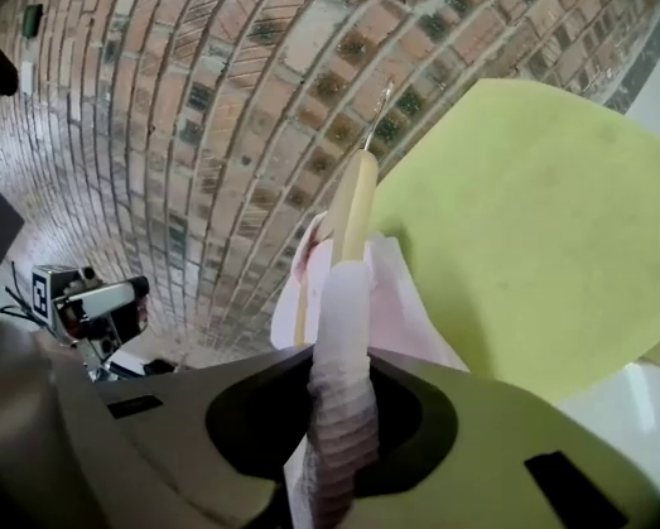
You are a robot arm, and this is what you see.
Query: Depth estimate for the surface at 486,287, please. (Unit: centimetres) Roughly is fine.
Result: Depth: 14 centimetres.
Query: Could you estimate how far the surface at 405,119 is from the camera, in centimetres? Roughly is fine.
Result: I'd estimate 25 centimetres.
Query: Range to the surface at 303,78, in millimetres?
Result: Roughly 209 millimetres from the viewpoint.
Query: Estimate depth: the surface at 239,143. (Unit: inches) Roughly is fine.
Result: Roughly 11 inches from the viewpoint.
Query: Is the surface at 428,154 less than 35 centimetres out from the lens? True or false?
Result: true
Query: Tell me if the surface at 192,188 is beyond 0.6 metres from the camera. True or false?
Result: false
